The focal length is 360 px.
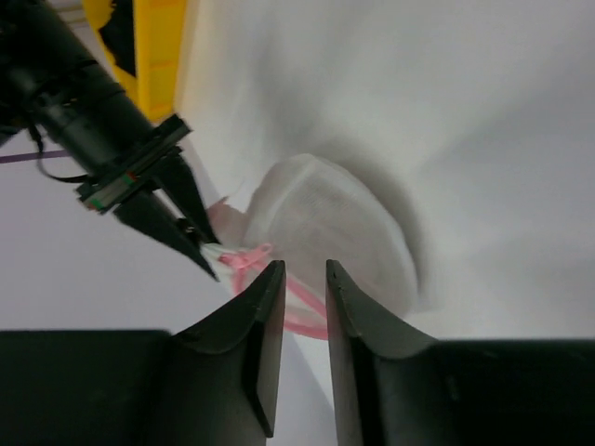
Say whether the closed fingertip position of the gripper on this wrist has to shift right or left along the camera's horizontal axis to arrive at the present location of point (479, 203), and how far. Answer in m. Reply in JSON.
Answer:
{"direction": "right", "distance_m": 0.102}

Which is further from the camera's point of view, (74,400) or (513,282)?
(513,282)

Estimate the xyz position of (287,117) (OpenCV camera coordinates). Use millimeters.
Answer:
(-14, -101, 346)

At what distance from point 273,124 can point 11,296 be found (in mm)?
476

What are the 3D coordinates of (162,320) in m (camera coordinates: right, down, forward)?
(-0.229, 0.158, 0.592)

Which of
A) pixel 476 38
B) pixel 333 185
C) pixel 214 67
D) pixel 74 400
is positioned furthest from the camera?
pixel 214 67

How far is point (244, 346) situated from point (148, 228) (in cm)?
18.2

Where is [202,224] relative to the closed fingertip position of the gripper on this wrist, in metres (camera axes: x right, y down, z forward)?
(-0.066, -0.019, 0.088)

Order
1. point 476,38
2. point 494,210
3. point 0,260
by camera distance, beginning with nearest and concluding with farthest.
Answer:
1. point 476,38
2. point 494,210
3. point 0,260

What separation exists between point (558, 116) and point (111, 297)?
612mm

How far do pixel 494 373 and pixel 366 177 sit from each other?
10.27 inches

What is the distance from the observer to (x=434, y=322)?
29.1 centimetres

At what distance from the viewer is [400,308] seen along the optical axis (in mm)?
259

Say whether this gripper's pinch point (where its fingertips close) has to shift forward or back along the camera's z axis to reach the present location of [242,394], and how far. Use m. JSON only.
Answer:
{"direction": "back", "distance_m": 0.091}

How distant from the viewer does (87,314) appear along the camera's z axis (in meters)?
0.56

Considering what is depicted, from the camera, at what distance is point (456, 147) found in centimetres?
20.7

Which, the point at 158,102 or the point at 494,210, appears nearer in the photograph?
the point at 494,210

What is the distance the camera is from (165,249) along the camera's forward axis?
624mm

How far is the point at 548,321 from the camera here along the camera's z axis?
0.672ft

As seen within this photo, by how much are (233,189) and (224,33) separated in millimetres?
236

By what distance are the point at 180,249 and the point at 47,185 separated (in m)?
0.49

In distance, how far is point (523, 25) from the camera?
155mm

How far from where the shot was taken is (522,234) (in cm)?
19.5

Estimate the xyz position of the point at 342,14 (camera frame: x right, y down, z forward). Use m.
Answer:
(0.026, -0.138, 0.237)

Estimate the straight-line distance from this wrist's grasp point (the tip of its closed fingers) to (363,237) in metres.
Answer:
0.12

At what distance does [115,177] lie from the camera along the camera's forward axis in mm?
215
